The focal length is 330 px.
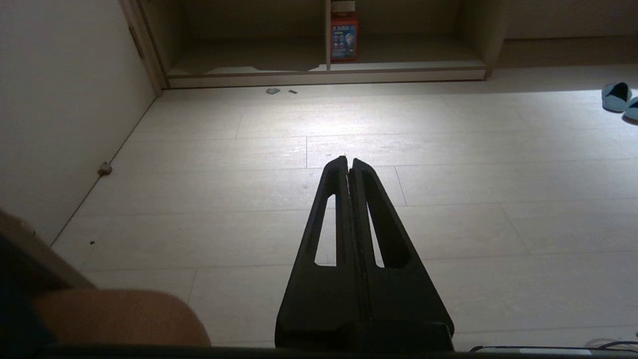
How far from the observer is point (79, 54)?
107.2 centimetres

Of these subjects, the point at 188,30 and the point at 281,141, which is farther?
the point at 188,30

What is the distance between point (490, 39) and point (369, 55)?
58.8cm

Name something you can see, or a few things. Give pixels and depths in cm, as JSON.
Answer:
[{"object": "slippers", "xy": [619, 98], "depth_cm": 147.4}]

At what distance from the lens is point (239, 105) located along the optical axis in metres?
1.50

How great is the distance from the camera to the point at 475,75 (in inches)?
64.53

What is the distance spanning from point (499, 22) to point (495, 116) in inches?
18.16

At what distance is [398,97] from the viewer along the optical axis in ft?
5.04

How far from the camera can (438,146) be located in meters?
1.25

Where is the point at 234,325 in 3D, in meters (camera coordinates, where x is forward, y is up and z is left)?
(0.757, -0.338, 0.202)

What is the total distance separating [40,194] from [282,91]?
3.424ft

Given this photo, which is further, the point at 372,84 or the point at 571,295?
the point at 372,84

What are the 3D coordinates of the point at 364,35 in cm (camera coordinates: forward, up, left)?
(190.6, 86.7, -26.4)

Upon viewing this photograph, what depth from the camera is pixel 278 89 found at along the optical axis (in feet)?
5.31

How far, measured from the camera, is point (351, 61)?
1669mm

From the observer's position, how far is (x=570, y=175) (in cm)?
112.2

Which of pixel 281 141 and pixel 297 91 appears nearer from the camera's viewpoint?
pixel 281 141

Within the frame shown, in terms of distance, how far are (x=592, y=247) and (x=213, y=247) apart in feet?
3.53
